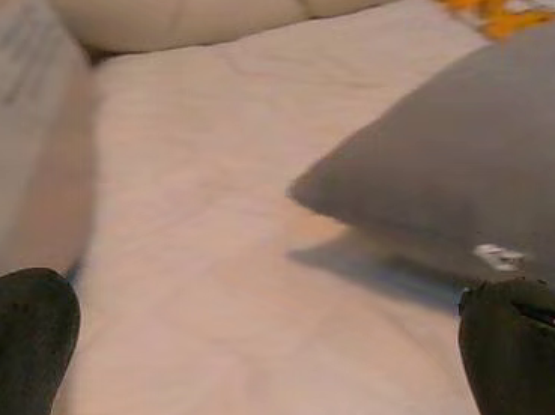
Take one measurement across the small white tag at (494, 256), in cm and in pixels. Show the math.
Physical size: about 2.8 cm
Endpoints: (474, 250), (521, 265)
Size in the image = sqrt((521 - 474)^2 + (265 - 250)^2) = 49 px
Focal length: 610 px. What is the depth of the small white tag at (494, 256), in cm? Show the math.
Depth = focal length * physical size / size in the image = 610 * 2.8 / 49 = 34.9 cm
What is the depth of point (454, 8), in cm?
118.7
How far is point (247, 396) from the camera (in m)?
0.406
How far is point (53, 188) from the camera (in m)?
0.573
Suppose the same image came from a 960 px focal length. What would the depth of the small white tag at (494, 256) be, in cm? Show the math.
Depth = focal length * physical size / size in the image = 960 * 2.8 / 49 = 54.9 cm
